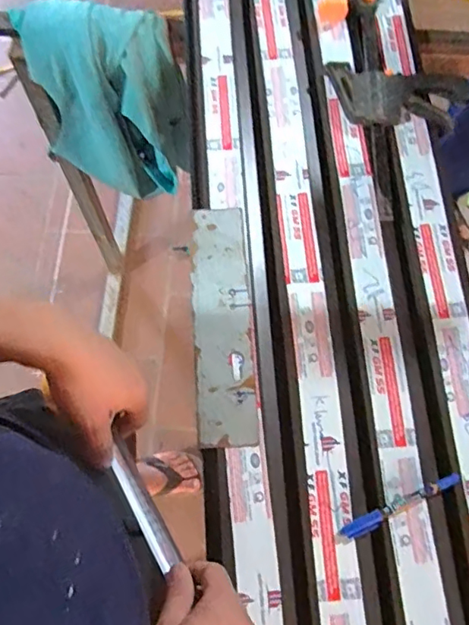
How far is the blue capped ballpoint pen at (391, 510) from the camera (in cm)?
55.8
